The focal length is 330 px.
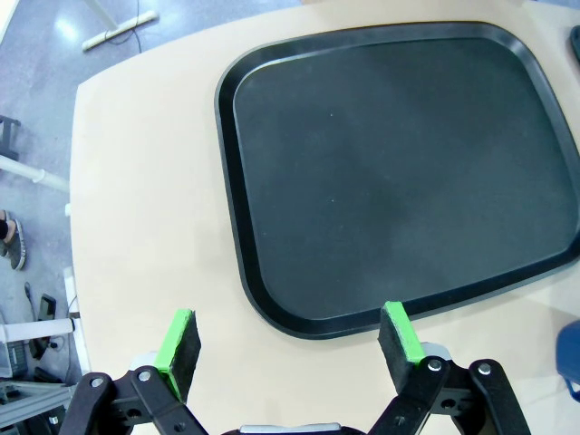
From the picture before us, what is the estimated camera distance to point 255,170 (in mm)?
273

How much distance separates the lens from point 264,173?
272 mm

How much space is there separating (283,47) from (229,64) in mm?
54

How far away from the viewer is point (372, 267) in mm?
250

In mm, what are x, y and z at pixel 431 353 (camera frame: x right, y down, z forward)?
(47, 43, 96)

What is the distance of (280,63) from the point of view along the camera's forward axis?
289 mm

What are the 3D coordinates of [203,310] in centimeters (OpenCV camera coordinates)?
(-7.2, 7.4, 26.4)

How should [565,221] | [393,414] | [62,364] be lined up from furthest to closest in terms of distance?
1. [62,364]
2. [565,221]
3. [393,414]

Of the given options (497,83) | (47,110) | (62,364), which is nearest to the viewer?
(497,83)

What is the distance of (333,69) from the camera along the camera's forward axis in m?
0.282

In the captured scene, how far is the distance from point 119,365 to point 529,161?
0.435 m

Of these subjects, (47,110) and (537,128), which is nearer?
(537,128)

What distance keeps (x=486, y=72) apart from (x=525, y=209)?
0.143 meters

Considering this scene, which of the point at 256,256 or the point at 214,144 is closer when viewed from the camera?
the point at 256,256

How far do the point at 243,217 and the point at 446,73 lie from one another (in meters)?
0.236

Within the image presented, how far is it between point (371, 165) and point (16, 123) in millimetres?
2096

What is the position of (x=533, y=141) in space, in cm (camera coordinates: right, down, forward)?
(23.8, -7.9, 25.0)

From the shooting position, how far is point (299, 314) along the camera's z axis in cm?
25.1

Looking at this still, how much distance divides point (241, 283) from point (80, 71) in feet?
5.984

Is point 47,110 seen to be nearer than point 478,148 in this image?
No

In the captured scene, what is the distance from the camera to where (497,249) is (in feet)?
0.786

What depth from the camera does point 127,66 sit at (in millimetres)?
320

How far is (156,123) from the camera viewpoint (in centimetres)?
29.9
